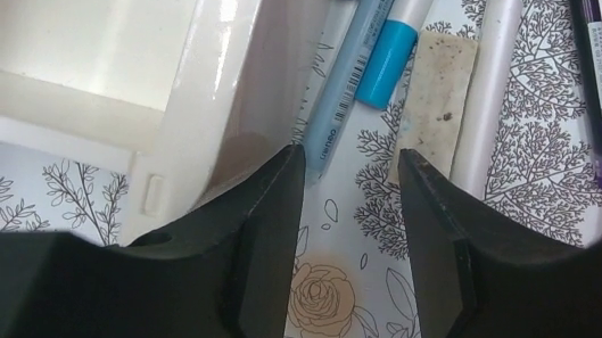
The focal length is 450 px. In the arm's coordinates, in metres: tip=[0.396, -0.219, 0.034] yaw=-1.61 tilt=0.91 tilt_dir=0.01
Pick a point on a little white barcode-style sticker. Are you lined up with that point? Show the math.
Little white barcode-style sticker: pixel (598, 41)
Spot straight below the gripper: (354, 153)
Gap right in the image ≈ 0.084 m
Gap up in the image ≈ 0.039 m
Image right, in the arm's axes = (cos(yaw), sin(yaw)) = (cos(-1.61), sin(-1.61)) = (-0.039, -0.999)
Image up, in the arm's axes = (-sin(yaw), cos(yaw)) = (0.999, -0.039)
Move = gap right × image right + gap up × image up = 0.084 × (-0.039, -0.999) + 0.039 × (0.999, -0.039) = (0.036, -0.085) m
Target = tip + move = (0.396, -0.219) + (0.036, -0.085) = (0.432, -0.304) m
Length of the move = √(0.036² + (-0.085)²) = 0.092 m
Lined up (within 0.02 m)? 0.092 ≥ 0.02, so no
